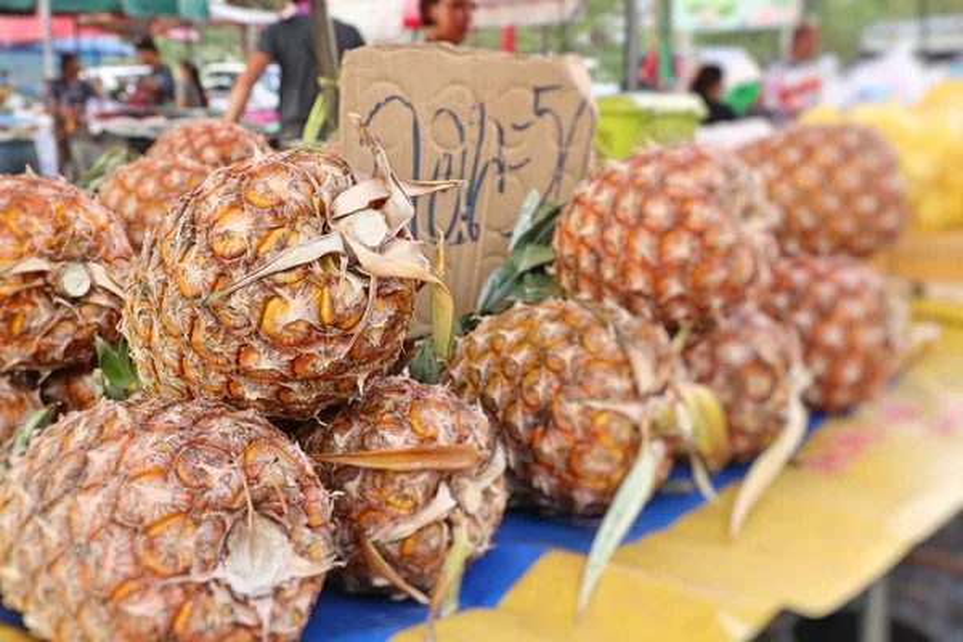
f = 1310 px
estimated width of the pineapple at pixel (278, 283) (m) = 0.12
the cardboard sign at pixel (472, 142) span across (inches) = 7
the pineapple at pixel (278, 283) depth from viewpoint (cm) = 57
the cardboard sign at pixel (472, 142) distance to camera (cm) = 79
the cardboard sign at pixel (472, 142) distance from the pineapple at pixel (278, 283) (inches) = 10
